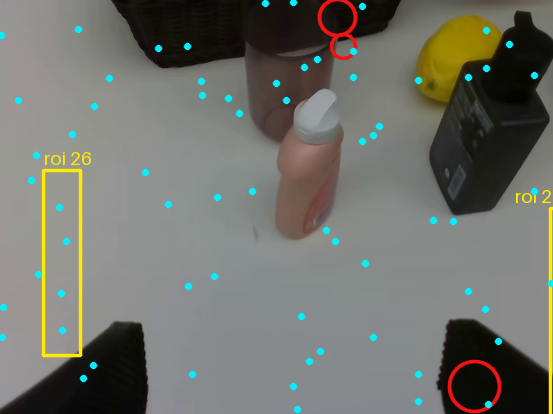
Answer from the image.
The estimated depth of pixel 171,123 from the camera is 41 centimetres.
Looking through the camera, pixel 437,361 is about 31 centimetres away.
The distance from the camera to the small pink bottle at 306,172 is 30 centimetres.
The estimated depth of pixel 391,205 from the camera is 37 centimetres.
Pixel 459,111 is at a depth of 33 centimetres.
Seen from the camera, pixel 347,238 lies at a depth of 35 centimetres.
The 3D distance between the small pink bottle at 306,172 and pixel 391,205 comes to 10 centimetres.
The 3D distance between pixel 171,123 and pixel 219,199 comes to 8 centimetres.
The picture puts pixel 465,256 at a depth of 35 centimetres.
